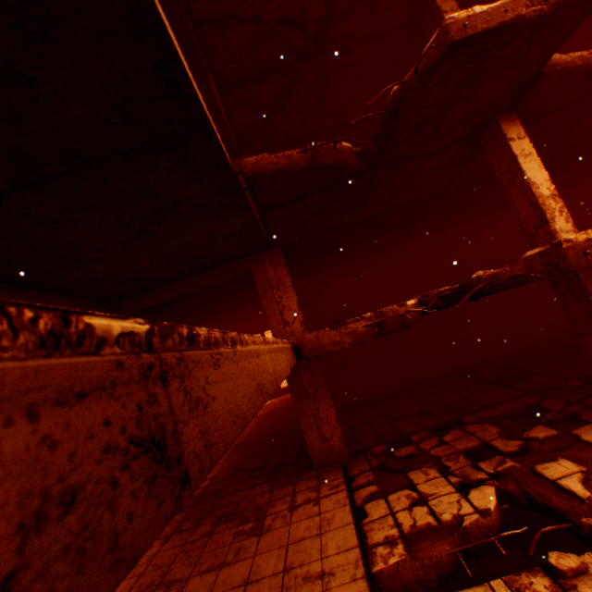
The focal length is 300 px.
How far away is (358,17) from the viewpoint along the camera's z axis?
6.04 m

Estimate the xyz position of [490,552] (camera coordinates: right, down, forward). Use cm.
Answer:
(454, 598, 690)

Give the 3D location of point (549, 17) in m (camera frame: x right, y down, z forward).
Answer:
(3.18, -3.49, 3.70)

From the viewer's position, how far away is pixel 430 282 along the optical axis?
41.9ft

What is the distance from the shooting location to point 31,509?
28 centimetres

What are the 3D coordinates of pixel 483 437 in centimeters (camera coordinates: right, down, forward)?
(379, 288, 600)

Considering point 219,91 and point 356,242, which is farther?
point 356,242

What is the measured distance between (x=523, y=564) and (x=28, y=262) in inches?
449

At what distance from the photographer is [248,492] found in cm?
713

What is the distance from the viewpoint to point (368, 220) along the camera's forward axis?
852 cm

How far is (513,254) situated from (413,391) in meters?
7.52

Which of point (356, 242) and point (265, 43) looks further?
point (356, 242)

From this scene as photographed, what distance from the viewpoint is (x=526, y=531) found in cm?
714

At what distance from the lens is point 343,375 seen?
1238 cm

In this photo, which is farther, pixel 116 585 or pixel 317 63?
pixel 317 63

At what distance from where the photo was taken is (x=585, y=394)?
649cm

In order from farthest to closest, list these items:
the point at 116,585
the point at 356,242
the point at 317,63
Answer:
1. the point at 356,242
2. the point at 317,63
3. the point at 116,585

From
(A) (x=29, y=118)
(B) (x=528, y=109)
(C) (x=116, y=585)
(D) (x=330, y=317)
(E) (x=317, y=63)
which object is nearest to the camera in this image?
(C) (x=116, y=585)

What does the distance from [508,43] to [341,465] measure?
832 centimetres

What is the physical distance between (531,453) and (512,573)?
262 centimetres

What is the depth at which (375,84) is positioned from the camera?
7.78 m

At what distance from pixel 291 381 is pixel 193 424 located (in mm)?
7219

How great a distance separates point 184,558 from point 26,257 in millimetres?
5860
